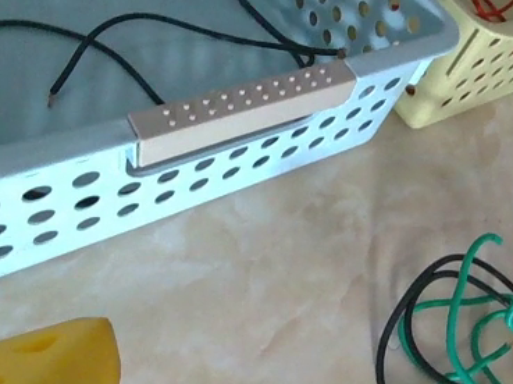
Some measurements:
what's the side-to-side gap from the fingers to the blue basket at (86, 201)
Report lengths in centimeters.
That's 8 cm left.
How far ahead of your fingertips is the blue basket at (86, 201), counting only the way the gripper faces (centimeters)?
Approximately 9 cm.
